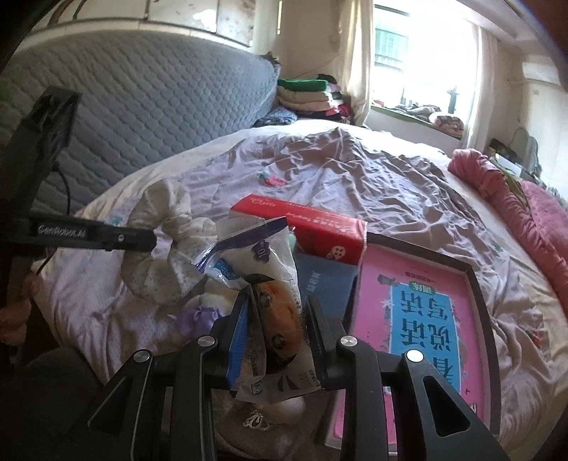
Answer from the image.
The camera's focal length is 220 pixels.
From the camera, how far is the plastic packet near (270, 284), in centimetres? 11.6 centimetres or so.
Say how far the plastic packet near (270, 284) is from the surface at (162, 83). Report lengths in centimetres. roughly 85.5 centimetres
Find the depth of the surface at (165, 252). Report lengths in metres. It's 0.308 metres away.
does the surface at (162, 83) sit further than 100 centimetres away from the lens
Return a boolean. False
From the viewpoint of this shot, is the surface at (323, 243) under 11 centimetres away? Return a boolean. False
